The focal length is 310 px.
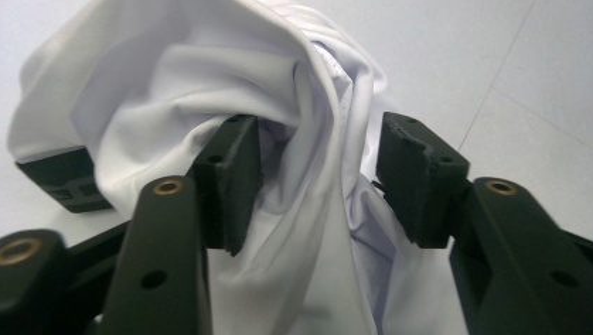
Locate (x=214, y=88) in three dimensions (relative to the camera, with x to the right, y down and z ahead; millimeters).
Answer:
(-25, -24, 94)

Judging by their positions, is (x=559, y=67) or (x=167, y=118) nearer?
(x=167, y=118)

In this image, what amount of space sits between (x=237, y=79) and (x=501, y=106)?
18.6 cm

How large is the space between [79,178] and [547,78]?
0.29 meters

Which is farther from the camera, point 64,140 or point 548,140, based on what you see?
point 548,140

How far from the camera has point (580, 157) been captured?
193mm

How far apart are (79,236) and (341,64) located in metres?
0.14

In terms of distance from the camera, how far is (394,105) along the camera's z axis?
18.8 cm

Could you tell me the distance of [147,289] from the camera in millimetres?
49

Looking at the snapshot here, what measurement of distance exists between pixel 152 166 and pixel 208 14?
0.05 metres

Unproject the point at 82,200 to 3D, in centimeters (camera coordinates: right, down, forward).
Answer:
(-9.3, 1.4, 13.3)

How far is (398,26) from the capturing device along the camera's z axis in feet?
0.69

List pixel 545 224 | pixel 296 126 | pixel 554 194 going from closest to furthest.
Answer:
pixel 545 224
pixel 296 126
pixel 554 194

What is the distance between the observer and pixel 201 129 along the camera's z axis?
9.3cm

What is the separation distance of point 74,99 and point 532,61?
273mm

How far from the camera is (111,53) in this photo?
0.298ft

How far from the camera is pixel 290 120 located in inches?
3.57

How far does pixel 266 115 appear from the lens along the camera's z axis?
3.53 inches

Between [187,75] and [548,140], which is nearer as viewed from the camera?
[187,75]

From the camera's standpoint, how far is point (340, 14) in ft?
0.69

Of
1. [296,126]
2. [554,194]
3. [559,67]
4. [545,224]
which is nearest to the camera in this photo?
[545,224]

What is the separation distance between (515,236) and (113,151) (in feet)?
0.37

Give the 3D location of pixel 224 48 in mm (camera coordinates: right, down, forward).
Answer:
(-21, -35, 90)
